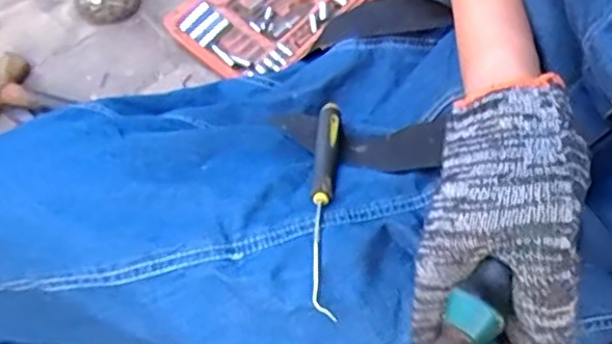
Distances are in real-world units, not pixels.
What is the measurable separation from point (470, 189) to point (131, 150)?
25.0 cm

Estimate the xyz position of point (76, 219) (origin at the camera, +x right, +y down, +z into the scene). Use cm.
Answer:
(-12.9, 2.6, 41.6)

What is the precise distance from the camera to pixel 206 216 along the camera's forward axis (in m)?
0.42

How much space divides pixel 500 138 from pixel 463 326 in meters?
0.07

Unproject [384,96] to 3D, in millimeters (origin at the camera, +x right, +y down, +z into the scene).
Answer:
(65, -61, 510)

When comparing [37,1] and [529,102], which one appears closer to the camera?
[529,102]

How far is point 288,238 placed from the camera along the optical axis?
1.357 feet

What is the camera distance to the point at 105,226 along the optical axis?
1.357 ft

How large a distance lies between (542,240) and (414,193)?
0.20 m

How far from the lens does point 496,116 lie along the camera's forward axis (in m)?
0.26

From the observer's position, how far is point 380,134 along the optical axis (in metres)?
0.46

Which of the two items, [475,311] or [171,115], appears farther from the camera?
[171,115]

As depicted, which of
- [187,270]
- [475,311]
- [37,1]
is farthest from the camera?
[37,1]

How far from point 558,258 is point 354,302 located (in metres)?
0.18

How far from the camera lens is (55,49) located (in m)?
0.93

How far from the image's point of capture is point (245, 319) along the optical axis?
1.346 feet

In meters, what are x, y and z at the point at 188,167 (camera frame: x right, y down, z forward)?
(-0.071, -0.004, 0.437)

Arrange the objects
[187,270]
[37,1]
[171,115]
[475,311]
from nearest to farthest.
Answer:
[475,311], [187,270], [171,115], [37,1]

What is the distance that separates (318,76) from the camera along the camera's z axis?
20.64 inches

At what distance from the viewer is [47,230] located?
16.32 inches

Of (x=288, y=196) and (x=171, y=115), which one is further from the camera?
(x=171, y=115)

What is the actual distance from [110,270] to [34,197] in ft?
0.21

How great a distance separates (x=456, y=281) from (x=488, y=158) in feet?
0.17
